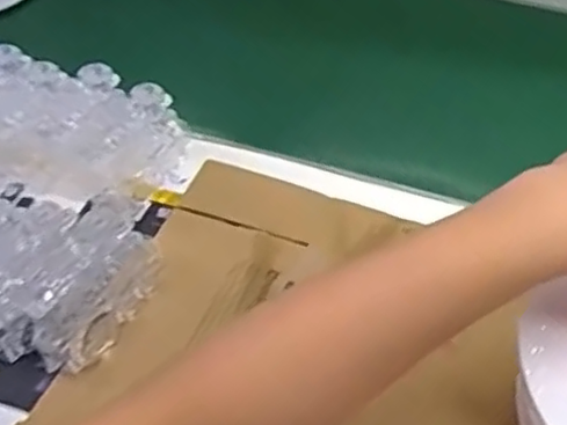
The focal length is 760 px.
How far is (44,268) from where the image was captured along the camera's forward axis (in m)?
0.51

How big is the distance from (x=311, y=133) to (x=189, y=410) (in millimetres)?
814

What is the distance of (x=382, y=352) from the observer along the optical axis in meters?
0.40

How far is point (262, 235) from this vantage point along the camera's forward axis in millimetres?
595

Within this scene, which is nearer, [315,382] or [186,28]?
[315,382]

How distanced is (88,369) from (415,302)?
0.26m

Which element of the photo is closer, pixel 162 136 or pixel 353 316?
pixel 353 316

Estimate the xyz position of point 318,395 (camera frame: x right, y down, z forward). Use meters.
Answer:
(0.019, 0.093, 0.408)

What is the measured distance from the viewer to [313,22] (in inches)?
40.34

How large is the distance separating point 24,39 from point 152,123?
32.9 cm

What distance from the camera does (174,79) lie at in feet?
3.40

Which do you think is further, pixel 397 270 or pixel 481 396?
pixel 481 396

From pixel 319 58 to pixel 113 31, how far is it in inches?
11.51

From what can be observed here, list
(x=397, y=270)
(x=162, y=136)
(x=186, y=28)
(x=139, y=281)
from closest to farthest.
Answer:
(x=397, y=270)
(x=139, y=281)
(x=162, y=136)
(x=186, y=28)

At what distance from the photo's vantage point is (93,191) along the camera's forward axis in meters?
0.64

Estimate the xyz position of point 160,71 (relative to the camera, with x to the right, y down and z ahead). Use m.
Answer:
(-0.160, -0.188, 1.018)

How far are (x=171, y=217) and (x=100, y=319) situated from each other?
0.11m

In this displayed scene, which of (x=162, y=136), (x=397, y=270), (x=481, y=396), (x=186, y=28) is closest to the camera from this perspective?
(x=397, y=270)

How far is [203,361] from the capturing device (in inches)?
16.05

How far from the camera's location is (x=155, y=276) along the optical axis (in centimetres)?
59.2

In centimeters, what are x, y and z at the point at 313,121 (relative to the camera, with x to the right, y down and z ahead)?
(4.7, -14.0, 115.8)

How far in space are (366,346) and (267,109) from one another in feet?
2.43

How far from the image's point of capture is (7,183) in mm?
661
